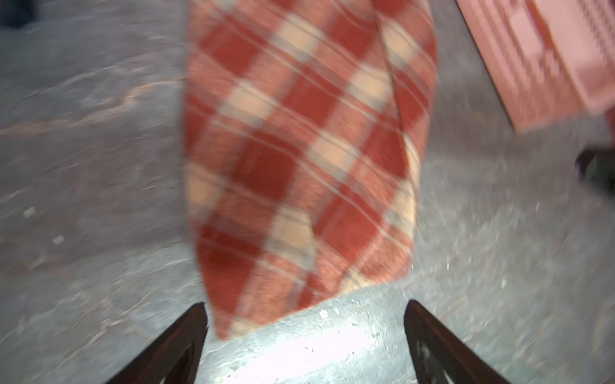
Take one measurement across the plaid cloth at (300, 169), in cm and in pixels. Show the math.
True size ≈ 21.9 cm
Edge pixels: (185, 169), (418, 169)
Size in the image = 418 - 185 = 233 px
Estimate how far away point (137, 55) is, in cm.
21.2
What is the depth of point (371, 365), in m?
0.223
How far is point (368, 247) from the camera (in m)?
0.191
